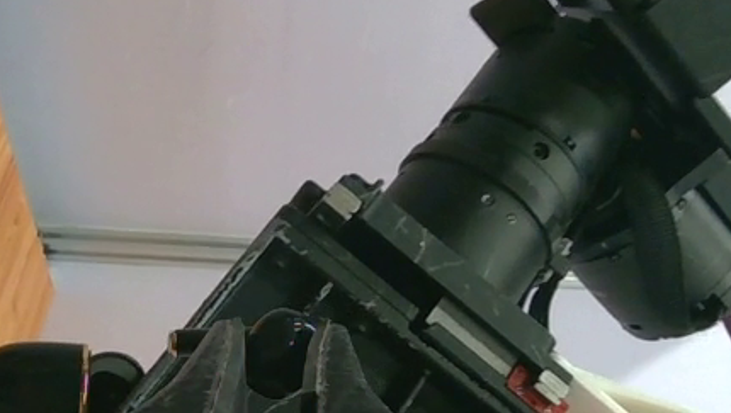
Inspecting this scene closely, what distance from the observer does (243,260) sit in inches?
8.08

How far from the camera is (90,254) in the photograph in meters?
0.88

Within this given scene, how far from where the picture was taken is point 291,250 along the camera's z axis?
20.2 cm

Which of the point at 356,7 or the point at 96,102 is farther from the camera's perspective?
the point at 96,102

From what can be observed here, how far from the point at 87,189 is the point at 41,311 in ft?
0.50

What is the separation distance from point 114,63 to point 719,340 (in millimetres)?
759

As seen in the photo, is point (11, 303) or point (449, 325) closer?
point (449, 325)

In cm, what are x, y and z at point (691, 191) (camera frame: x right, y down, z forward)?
(11.1, -0.5, 26.3)

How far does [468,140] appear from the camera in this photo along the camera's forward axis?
9.53 inches

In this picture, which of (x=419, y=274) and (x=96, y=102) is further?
(x=96, y=102)

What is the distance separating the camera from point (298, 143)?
0.81 metres

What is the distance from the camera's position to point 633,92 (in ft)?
0.86

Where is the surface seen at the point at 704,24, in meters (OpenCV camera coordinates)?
(0.104, -0.056, 0.240)

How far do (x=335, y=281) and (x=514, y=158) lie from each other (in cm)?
7.4

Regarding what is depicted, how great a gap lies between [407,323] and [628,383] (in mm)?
716

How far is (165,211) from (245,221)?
0.318 feet

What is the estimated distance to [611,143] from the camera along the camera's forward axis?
0.26m

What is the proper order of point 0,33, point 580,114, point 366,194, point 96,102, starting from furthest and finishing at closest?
1. point 96,102
2. point 0,33
3. point 580,114
4. point 366,194

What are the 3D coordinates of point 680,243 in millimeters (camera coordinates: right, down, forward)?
(107, 13, 260)

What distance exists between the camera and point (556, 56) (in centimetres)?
25.7

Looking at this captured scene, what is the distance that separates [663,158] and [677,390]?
0.67 metres

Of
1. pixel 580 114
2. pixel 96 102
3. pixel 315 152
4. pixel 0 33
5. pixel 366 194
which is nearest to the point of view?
pixel 366 194

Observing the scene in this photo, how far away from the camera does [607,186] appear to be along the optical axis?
0.27m
